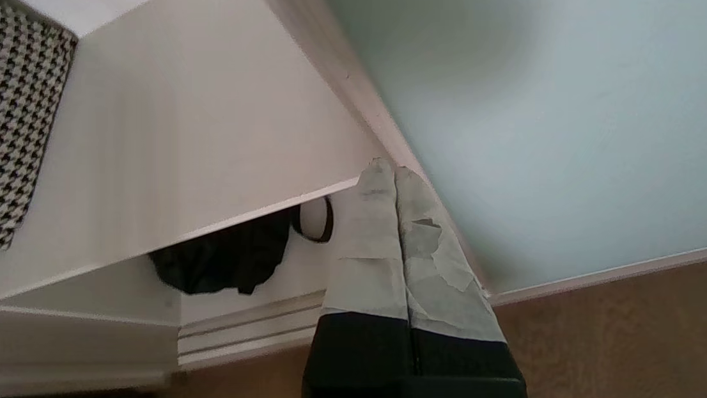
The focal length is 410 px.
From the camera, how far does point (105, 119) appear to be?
667mm

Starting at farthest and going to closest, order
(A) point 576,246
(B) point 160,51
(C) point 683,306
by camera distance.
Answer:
(C) point 683,306 > (B) point 160,51 > (A) point 576,246

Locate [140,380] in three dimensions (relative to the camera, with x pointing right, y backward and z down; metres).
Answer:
(-0.527, -0.988, 0.447)

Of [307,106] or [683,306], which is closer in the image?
[307,106]

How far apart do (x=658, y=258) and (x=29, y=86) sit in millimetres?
1175

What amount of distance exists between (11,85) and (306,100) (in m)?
0.51

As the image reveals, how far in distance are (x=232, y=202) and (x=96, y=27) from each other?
1.738ft

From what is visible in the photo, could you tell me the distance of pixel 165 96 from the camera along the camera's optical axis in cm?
63.5

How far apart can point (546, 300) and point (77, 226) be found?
34.90 inches

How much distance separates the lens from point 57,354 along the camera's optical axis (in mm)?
758

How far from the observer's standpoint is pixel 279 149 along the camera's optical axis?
0.53 meters

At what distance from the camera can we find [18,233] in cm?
64.8

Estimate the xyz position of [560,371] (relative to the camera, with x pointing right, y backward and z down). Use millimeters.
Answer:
(415, -807, 346)

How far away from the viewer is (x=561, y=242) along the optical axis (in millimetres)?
564

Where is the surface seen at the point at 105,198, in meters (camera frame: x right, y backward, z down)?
(-0.375, -0.606, -0.001)

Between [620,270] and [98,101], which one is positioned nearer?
[98,101]

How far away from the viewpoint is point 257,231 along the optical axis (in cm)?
95.4

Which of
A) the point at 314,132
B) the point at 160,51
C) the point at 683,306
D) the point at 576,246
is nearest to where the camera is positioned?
the point at 314,132

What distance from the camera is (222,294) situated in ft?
3.39

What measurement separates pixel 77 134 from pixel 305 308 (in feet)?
1.89

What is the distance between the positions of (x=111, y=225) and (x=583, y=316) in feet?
2.90

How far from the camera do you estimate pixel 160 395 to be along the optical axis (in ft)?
3.53

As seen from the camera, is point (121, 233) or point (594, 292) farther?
point (594, 292)
